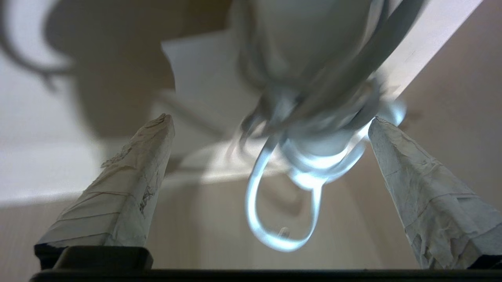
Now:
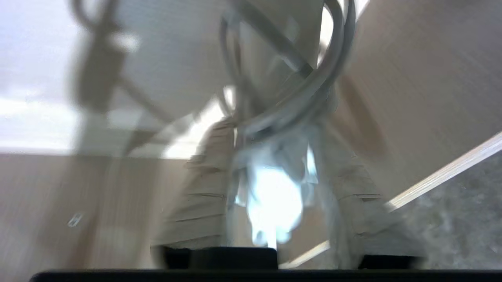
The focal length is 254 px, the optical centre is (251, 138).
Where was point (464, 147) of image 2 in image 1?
out of view
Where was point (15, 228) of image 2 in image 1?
out of view
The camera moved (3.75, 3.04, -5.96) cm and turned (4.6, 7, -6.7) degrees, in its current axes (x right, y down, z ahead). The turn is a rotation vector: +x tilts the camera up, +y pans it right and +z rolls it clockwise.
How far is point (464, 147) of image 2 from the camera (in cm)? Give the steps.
Same point in image 1: out of view, so can't triangulate
Depth ≈ 11.6 cm
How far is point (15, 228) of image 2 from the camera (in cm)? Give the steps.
Same point in image 1: out of view, so can't triangulate
Depth ≈ 18.6 cm
